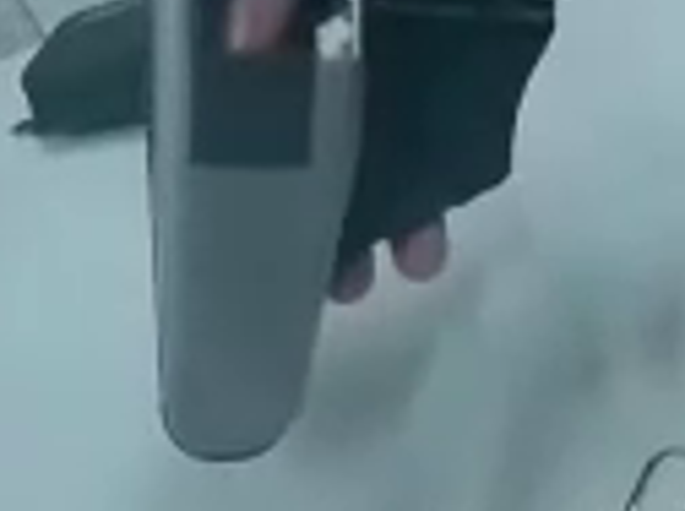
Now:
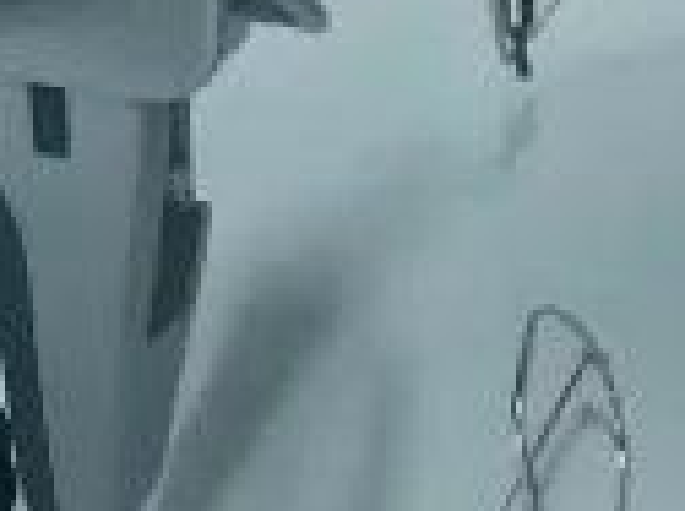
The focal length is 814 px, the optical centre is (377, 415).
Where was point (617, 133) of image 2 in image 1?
[650, 203]
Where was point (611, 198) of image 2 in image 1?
[640, 270]
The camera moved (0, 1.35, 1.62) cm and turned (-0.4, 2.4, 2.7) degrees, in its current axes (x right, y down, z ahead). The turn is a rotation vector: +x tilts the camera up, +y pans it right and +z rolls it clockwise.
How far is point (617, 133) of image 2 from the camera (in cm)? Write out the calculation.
In image 1: (650, 203)
Lens distortion: too large to triangulate
Estimated depth ≈ 24.8 cm
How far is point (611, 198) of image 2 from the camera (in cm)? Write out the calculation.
In image 1: (640, 270)
Lens distortion: too large to triangulate
Estimated depth ≈ 22.9 cm
